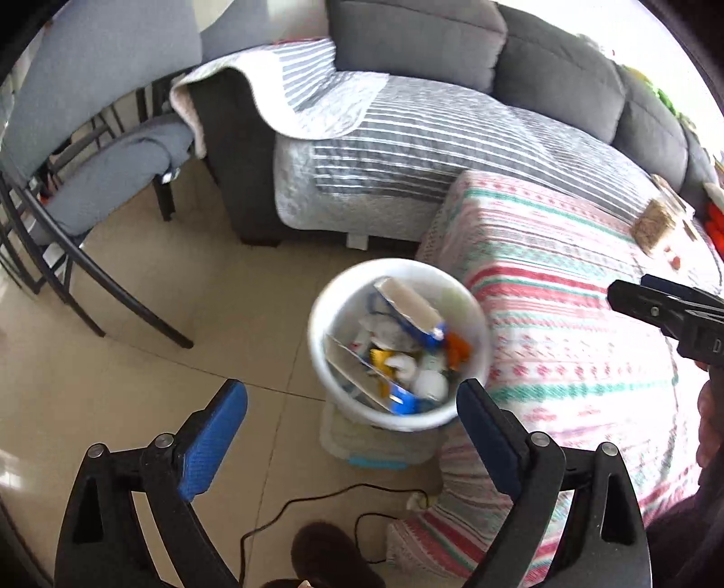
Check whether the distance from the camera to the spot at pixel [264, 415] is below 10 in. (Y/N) N
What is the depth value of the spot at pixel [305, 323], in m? approximately 0.674 m
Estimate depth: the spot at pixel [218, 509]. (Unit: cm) approximately 42.2 cm
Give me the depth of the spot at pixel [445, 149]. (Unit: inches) approximately 18.0 in
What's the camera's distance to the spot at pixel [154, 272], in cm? approximately 76.0 cm
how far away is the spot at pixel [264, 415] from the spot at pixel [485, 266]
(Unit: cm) approximately 51.7 cm
